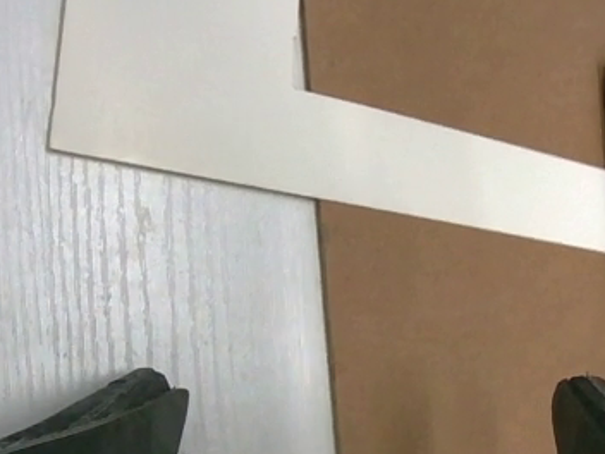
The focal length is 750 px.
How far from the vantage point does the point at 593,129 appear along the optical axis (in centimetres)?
22.3

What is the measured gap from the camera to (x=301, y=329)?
171mm

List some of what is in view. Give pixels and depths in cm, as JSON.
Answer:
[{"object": "cardboard", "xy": [461, 403], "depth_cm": 18.5}, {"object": "pale mat", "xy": [171, 78], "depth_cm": 16.8}]

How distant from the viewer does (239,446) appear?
0.523 feet

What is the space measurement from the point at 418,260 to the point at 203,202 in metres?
0.056

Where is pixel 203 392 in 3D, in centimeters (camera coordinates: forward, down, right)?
(15.8, 3.5, -2.1)

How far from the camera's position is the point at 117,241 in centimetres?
15.7

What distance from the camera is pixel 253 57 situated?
17.8cm

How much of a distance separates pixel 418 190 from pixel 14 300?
98 millimetres

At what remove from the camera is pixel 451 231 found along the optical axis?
0.193 metres

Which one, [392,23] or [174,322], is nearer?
[174,322]

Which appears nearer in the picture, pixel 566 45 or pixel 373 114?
pixel 373 114

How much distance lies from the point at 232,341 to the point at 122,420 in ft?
0.150

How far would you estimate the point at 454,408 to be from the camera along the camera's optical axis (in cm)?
18.4

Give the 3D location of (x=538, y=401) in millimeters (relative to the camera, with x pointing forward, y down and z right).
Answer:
(196, 48, 65)

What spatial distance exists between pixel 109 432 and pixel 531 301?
12.7 cm

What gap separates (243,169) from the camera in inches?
6.76

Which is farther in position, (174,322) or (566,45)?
(566,45)
